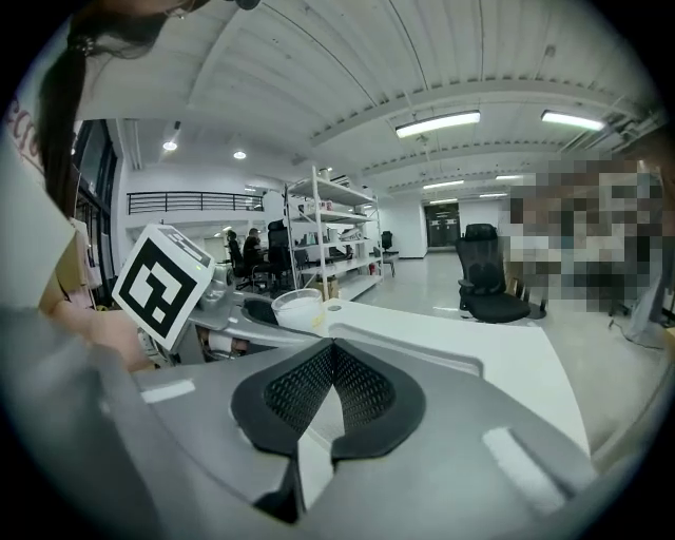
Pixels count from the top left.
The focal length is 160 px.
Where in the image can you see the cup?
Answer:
(297, 309)
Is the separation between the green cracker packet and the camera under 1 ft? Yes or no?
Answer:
I don't see any green cracker packet in this image.
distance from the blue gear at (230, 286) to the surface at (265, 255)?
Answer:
No blue gear in view, so I can't say.
